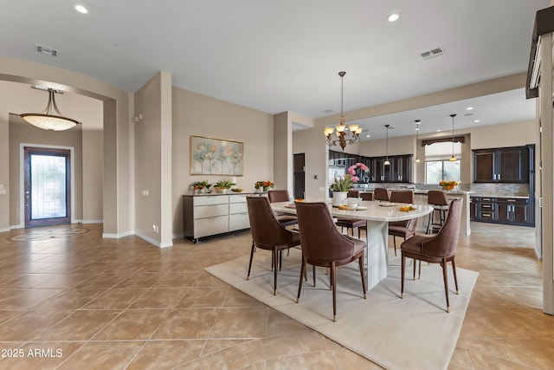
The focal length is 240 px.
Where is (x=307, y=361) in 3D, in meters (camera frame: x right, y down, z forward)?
(0.19, 1.09, 1.48)

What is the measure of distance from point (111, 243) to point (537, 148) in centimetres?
687

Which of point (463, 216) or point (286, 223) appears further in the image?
point (463, 216)

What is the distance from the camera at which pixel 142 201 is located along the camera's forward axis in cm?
461

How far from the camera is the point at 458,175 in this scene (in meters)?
7.88

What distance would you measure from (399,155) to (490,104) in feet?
12.3

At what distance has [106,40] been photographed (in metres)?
3.04

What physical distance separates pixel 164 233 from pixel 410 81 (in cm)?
503

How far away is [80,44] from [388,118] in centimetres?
620

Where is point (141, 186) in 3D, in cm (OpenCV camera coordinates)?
(-263, 3, 465)

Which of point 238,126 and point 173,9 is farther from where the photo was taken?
point 238,126

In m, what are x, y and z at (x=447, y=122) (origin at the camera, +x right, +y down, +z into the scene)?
(4.73, -1.72, 6.61)

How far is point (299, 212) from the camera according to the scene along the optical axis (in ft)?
6.88

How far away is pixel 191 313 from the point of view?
2.04 meters

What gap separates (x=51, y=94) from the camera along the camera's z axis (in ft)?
17.5

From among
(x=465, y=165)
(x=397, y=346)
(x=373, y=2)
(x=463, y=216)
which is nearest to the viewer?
(x=397, y=346)

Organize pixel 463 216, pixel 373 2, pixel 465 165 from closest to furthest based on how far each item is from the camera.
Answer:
pixel 373 2 → pixel 463 216 → pixel 465 165

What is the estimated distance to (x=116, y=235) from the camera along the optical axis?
472 centimetres

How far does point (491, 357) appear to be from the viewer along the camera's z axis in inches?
59.1

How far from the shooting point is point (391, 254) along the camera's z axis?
3.71 meters

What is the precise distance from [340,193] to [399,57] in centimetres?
224

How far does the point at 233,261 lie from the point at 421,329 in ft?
7.64

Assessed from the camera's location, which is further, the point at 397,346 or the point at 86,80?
the point at 86,80
